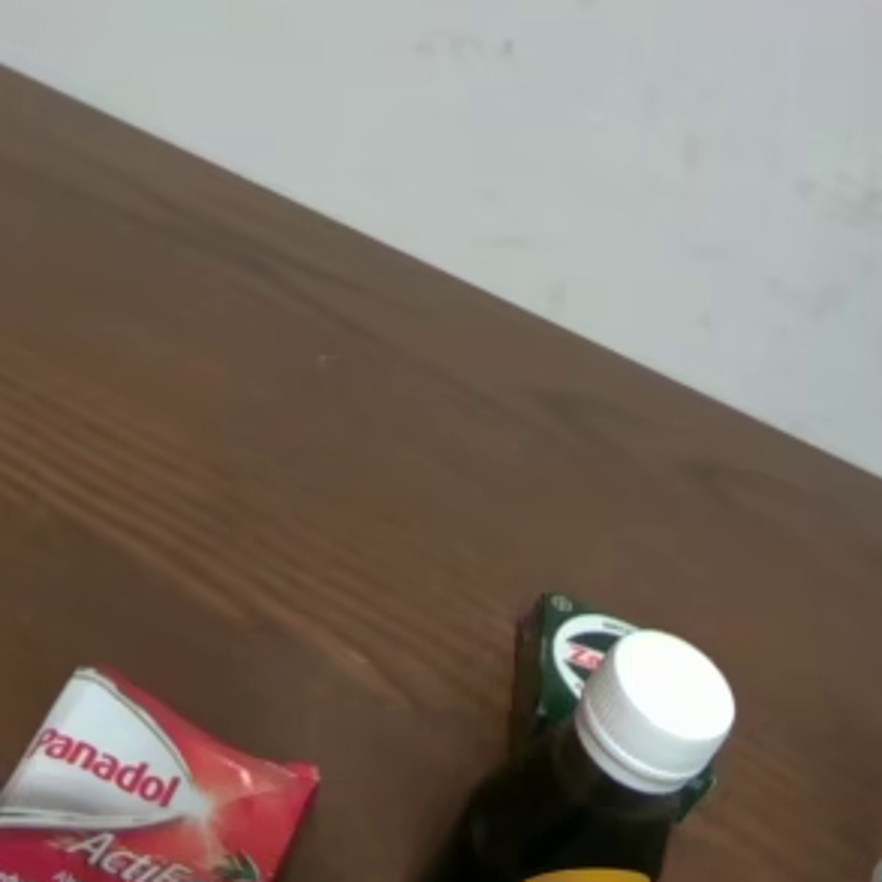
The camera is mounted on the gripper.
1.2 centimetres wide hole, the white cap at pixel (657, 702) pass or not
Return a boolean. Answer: false
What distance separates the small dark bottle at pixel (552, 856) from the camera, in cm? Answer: 21.7 centimetres
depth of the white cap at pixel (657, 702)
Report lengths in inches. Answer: 8.0 inches
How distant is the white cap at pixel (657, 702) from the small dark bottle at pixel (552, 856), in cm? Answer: 4.5 centimetres
